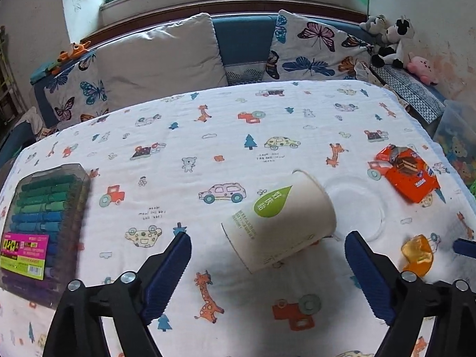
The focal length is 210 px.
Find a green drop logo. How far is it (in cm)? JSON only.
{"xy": [269, 203], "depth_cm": 16.7}
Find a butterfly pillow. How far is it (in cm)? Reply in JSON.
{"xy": [308, 49], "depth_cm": 91.2}
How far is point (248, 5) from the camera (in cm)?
100.1
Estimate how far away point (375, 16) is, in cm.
100.5
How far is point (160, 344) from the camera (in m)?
0.133
